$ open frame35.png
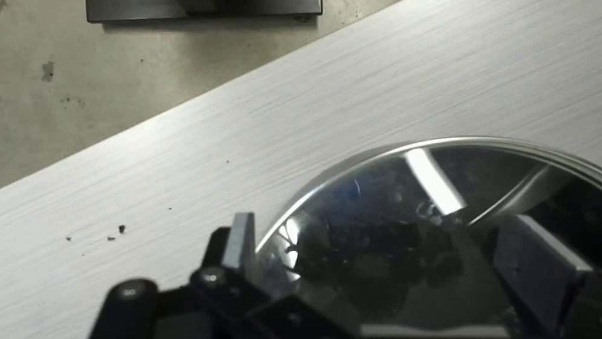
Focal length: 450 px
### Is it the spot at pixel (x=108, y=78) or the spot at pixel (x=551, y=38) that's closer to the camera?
The spot at pixel (x=551, y=38)

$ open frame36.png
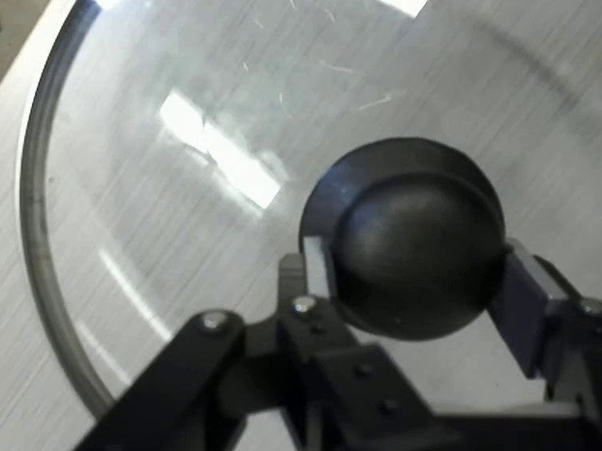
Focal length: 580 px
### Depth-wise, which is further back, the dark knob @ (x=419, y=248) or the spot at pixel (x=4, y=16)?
The spot at pixel (x=4, y=16)

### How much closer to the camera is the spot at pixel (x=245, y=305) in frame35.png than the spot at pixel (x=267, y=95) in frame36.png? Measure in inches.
5.8 inches

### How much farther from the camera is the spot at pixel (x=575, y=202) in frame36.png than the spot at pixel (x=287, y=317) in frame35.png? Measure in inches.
6.8 inches

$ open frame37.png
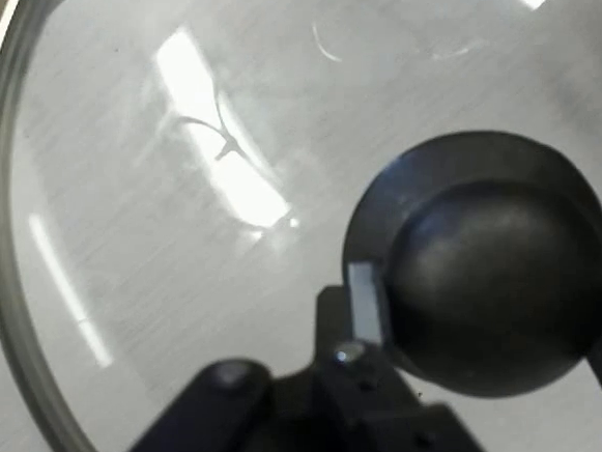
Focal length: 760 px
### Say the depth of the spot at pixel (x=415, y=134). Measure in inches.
About 18.0 inches

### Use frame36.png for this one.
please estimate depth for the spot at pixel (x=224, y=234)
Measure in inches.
About 10.6 inches

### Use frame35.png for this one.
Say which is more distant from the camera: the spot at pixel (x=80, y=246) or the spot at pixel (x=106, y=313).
The spot at pixel (x=80, y=246)

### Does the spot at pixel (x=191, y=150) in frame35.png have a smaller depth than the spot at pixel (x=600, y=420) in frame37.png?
Yes

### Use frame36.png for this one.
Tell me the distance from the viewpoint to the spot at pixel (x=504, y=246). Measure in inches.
About 6.2 inches

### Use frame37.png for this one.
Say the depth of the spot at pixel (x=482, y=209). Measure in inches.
About 5.8 inches

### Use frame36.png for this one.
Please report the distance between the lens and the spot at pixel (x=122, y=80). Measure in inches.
About 9.7 inches

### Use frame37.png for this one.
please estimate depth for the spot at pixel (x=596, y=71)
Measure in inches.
About 17.0 inches

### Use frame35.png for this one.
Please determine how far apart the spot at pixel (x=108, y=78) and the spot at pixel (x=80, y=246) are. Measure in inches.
About 41.1 inches

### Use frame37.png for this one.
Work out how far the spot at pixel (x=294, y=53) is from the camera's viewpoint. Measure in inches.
About 17.5 inches

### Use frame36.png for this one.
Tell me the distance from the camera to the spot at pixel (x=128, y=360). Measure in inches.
About 11.2 inches

